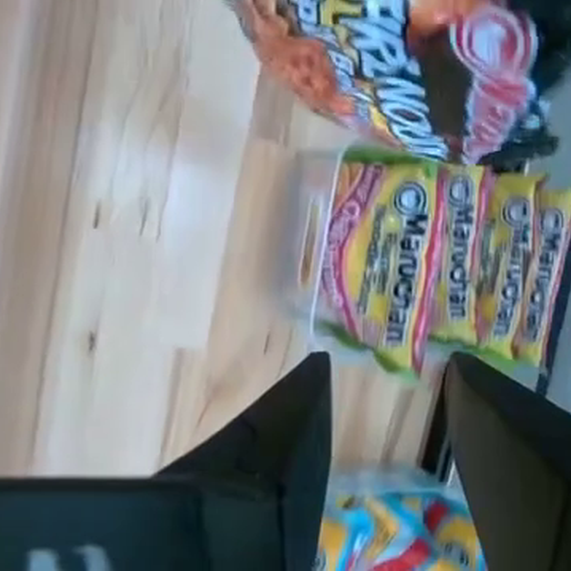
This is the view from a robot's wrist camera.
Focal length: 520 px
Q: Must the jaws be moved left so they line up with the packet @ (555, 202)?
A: no
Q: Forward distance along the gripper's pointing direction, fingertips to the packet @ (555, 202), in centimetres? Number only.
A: 26.5
